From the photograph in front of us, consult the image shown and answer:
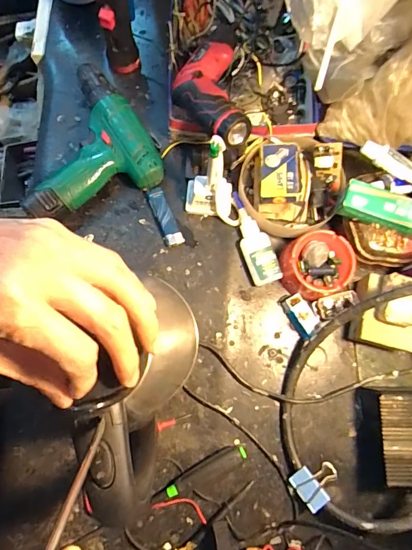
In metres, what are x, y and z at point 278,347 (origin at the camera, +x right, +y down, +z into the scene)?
(0.093, 0.093, 0.475)

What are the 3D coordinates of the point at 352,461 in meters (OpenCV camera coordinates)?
(0.182, 0.232, 0.458)

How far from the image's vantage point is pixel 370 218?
1.411ft

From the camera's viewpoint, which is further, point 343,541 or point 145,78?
point 145,78

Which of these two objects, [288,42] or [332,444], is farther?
[288,42]

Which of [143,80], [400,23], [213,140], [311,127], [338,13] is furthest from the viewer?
[143,80]

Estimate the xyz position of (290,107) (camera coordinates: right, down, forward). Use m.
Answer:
(0.120, -0.237, 0.523)

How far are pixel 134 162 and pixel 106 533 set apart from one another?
0.44 meters

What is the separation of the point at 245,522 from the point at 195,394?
0.16 m

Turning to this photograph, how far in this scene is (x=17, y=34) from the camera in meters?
0.57

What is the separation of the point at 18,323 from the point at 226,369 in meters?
0.33

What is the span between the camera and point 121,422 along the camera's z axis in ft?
0.84

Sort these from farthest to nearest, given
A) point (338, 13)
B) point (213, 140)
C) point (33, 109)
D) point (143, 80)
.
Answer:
point (33, 109)
point (143, 80)
point (213, 140)
point (338, 13)

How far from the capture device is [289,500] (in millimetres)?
441

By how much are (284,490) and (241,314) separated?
21.6 centimetres

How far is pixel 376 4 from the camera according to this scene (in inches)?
11.64

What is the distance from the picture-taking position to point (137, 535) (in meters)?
0.43

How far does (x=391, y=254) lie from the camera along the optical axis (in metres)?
0.45

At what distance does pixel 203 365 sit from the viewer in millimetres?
467

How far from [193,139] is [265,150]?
0.10m

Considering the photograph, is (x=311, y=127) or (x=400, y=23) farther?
(x=311, y=127)

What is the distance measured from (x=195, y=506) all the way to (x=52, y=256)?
1.227 feet

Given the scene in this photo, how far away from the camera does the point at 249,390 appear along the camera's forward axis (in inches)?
18.27
